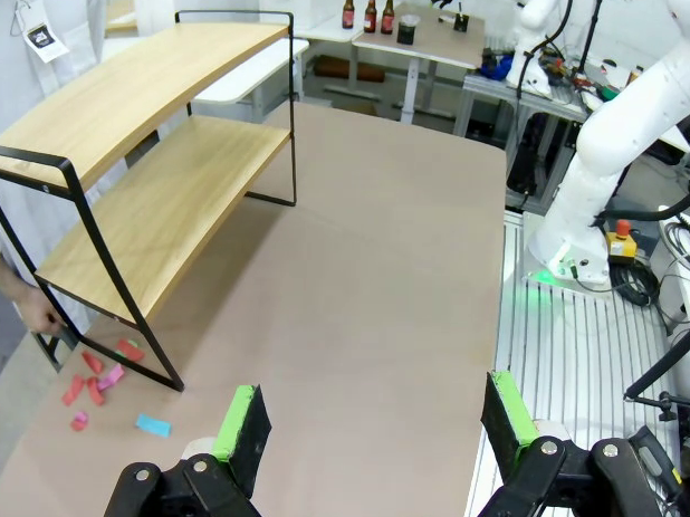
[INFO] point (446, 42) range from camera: 194.9cm
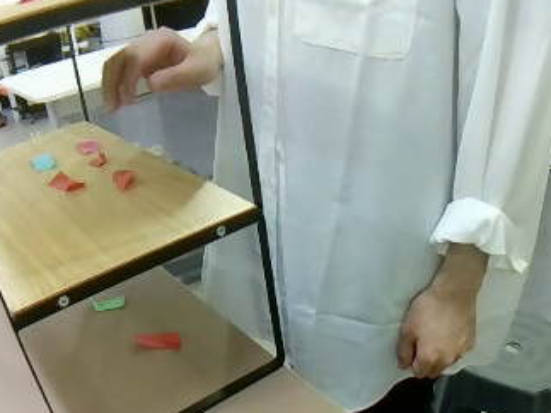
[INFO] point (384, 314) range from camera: 62.7cm
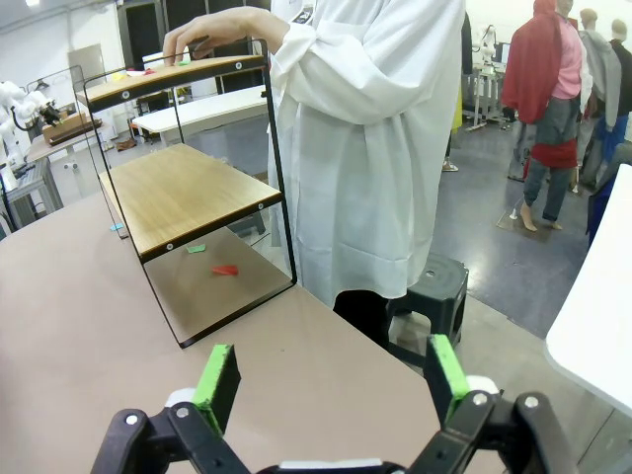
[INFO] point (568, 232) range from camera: 202.1cm
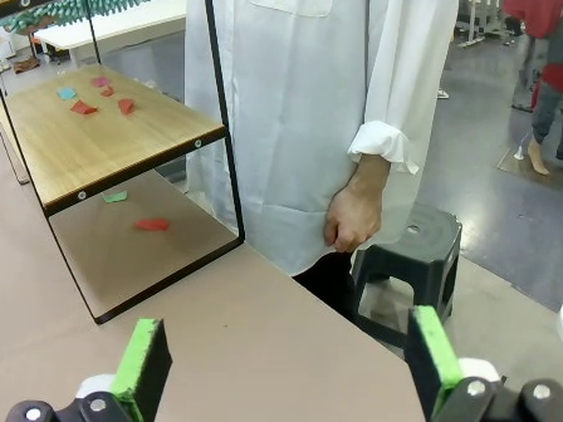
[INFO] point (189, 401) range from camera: 38.8cm
